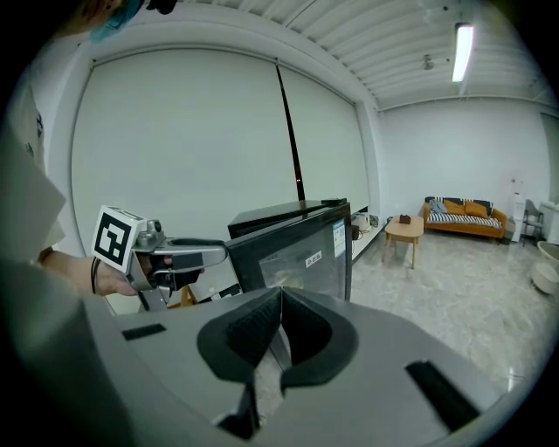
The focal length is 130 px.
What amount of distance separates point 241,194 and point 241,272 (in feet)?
2.706

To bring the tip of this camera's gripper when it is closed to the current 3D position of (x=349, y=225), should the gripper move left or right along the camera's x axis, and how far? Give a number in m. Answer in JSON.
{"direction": "right", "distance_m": 0.241}

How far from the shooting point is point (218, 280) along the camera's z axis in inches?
34.34

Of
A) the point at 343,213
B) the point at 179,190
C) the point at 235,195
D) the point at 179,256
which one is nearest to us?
the point at 179,256

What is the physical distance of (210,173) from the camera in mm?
804

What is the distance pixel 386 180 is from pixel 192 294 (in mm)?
3577

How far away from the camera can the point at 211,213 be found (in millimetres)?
840

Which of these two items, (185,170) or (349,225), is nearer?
(349,225)

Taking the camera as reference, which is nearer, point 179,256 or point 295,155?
point 179,256

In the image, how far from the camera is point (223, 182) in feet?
2.828

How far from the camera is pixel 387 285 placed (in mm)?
1175

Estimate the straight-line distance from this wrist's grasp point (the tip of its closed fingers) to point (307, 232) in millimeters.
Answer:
204

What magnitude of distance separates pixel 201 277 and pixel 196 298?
0.570 ft

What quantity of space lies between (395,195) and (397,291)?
259.6 cm

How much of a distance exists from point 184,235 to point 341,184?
1.809 meters

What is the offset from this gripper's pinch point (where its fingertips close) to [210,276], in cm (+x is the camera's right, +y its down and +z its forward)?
(-49.9, 32.0, 72.7)

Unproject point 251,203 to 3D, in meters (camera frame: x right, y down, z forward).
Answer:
(-0.236, -0.154, 1.003)

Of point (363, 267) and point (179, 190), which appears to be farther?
point (363, 267)

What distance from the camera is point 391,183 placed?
8.516ft

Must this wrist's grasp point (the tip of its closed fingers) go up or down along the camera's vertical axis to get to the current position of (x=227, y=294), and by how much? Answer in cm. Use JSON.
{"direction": "down", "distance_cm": 48.7}

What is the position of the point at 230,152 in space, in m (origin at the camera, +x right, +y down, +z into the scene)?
(-0.373, -0.519, 0.857)

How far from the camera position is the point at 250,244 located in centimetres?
22.6

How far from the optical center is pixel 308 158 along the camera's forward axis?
1.260 m

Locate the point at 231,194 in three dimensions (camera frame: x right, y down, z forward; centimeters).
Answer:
(-35.8, -21.3, 90.8)

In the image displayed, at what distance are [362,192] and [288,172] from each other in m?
1.614

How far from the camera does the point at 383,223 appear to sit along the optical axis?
2367 mm

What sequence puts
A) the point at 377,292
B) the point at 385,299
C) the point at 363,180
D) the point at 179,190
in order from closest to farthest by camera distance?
the point at 179,190, the point at 385,299, the point at 377,292, the point at 363,180
